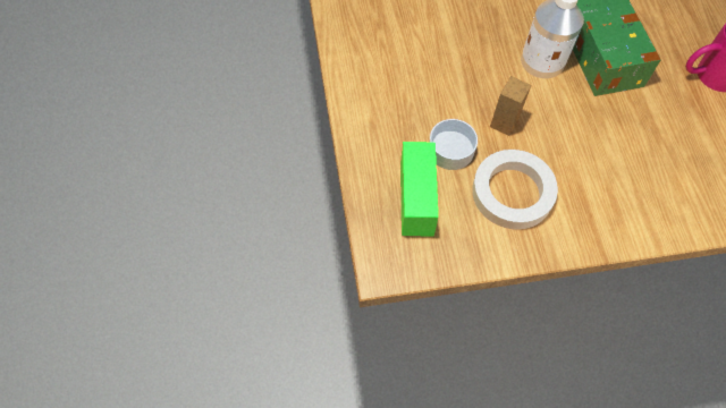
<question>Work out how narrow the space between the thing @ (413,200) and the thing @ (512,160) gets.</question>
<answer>2.3 in</answer>
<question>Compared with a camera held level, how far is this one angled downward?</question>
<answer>63°</answer>
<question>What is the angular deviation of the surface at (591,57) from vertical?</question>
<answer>0°</answer>
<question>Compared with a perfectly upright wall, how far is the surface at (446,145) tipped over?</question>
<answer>90°</answer>
